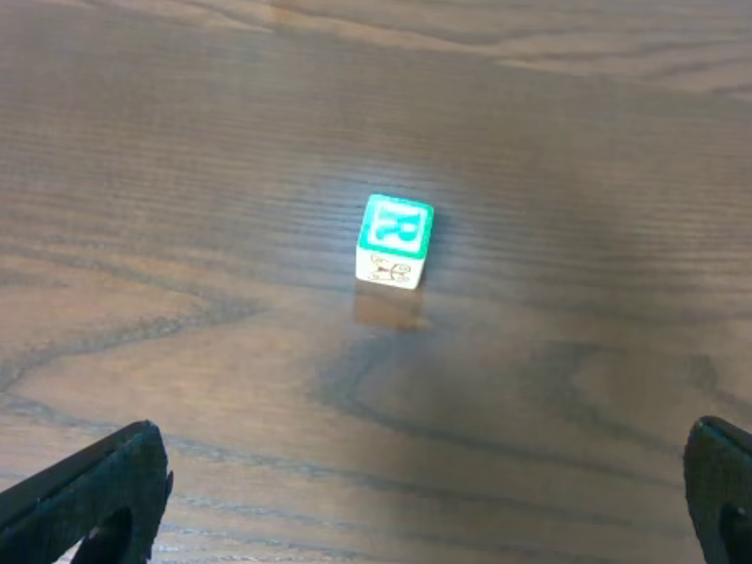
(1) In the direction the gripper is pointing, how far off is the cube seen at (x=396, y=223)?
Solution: 15.3 cm
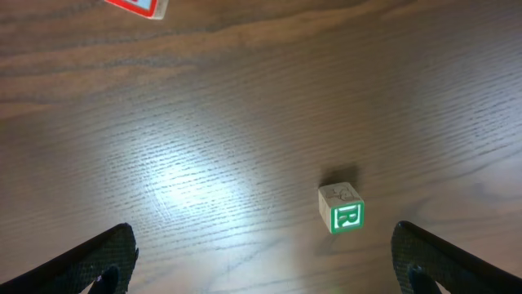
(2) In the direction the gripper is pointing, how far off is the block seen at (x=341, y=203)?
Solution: 11.2 cm
